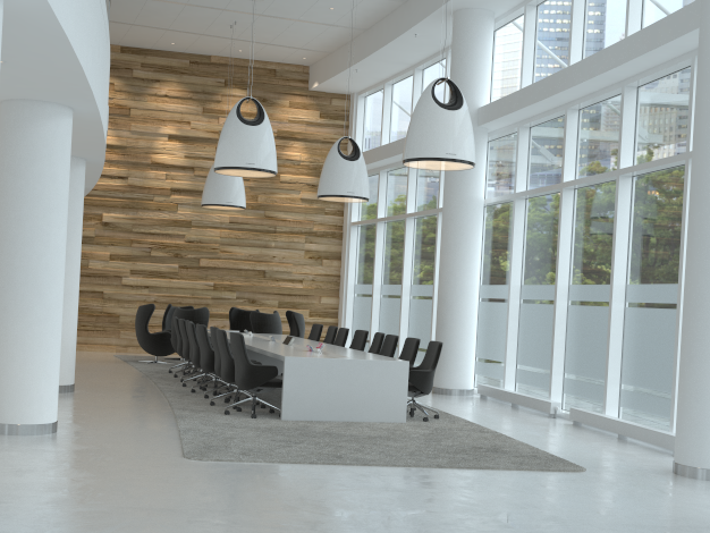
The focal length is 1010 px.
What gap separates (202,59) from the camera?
73.8ft

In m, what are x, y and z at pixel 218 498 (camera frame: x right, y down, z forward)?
(-0.94, 1.60, 6.85)

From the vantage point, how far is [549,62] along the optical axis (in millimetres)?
15066

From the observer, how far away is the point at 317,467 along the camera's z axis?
836cm

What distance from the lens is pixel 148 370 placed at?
17335 mm

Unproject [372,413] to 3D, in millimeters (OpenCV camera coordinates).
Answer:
(204, 1714, 11670)

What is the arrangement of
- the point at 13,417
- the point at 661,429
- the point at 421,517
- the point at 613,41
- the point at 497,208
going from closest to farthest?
1. the point at 421,517
2. the point at 13,417
3. the point at 661,429
4. the point at 613,41
5. the point at 497,208

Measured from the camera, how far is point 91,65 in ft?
27.9

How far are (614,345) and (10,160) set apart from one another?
7332mm

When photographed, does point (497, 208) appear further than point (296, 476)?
Yes

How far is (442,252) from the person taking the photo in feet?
53.2

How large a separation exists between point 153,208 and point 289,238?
10.2 feet

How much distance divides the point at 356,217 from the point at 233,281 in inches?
125

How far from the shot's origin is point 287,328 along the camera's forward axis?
22.8 meters

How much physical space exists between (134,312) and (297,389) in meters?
11.4

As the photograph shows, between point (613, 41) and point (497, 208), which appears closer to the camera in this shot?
point (613, 41)

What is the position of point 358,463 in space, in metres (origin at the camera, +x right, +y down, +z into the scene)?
(0.03, 1.70, 8.64)

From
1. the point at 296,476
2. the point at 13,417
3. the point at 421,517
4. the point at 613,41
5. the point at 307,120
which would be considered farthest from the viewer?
the point at 307,120

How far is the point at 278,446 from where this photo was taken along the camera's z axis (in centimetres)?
935

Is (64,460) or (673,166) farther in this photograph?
(673,166)

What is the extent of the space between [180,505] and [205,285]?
631 inches

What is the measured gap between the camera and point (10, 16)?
642cm

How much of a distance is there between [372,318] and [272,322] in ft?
11.6
